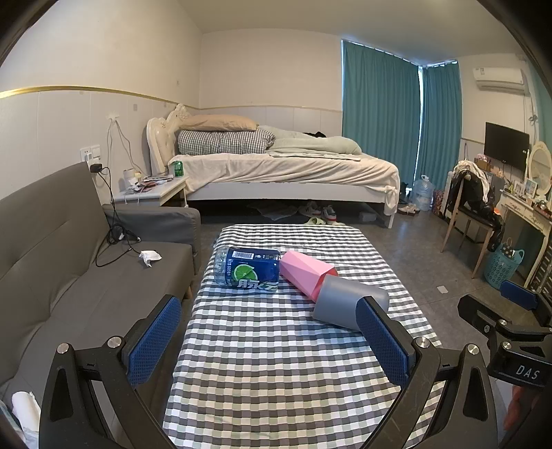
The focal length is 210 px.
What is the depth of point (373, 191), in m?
1.620
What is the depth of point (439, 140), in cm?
236.0
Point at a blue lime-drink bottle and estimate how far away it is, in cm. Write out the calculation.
Location: (238, 267)
Edges: (214, 265), (279, 270)
Apparent size = sqrt((279 - 214)^2 + (270 - 265)^2) = 65 px
True size ≈ 10.8 cm
Depth = focal length * true size / apparent size = 210 * 10.8 / 65 = 34.9 cm
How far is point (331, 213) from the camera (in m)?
1.844
